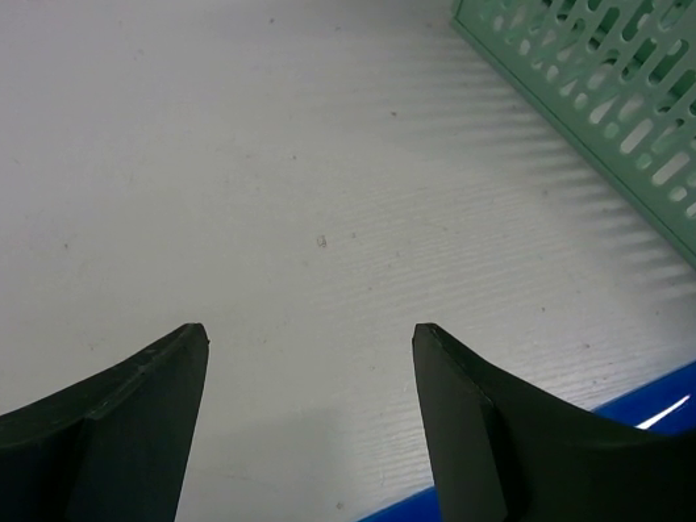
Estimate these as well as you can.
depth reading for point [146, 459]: 9.9 cm
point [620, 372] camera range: 25.5 cm
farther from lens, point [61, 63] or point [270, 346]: point [61, 63]
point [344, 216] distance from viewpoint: 28.3 cm
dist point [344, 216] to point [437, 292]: 6.5 cm
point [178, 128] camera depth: 30.1 cm
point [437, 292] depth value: 26.7 cm
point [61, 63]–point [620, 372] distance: 36.7 cm
